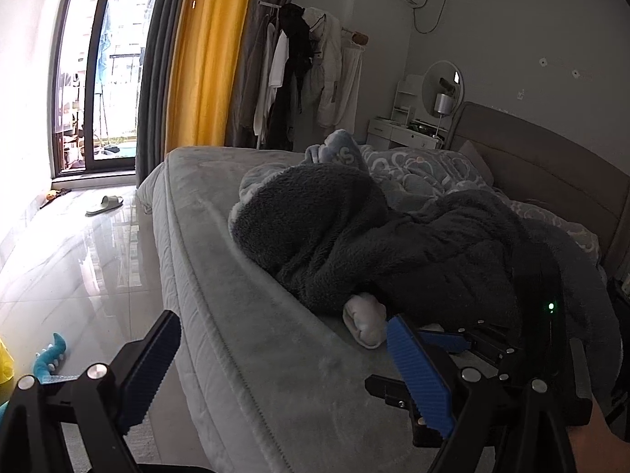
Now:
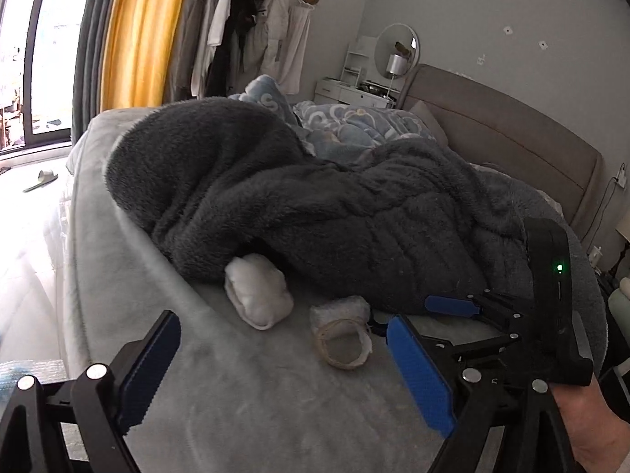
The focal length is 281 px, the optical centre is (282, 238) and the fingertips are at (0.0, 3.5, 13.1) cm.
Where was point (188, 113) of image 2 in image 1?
[311, 178]
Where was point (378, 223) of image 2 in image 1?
[448, 267]
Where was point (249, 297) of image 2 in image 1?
[366, 325]
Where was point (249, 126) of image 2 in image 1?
[356, 190]
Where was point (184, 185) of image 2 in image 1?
[313, 238]
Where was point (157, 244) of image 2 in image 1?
[282, 282]
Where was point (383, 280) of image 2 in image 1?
[454, 311]
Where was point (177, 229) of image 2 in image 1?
[305, 272]
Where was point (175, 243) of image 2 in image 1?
[305, 283]
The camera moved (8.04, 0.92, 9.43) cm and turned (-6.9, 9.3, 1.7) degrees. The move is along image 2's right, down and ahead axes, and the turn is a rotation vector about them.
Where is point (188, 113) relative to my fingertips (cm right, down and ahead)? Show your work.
Same point in image 1: (311, 178)
Lens distortion: too large to triangulate
Depth ≈ 27.4 cm
Right of the camera ≈ -10.3 cm
Down from the camera ≈ -13.7 cm
Offset = (right, down, depth) - fingertips = (-10.3, -13.7, 27.4) - (0.0, 3.5, 13.1) = (-10.3, -17.2, 14.3) cm
Is that point where the fingertips would close? no
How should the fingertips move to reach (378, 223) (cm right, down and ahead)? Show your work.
Same point in image 1: (448, 267)
Lens distortion: too large to triangulate
Depth ≈ 34.4 cm
Right of the camera ≈ 12.3 cm
Down from the camera ≈ -1.9 cm
Offset = (right, down, depth) - fingertips = (12.3, -1.9, 34.4) - (0.0, 3.5, 13.1) = (12.3, -5.4, 21.3) cm
Is that point where the fingertips would close? no
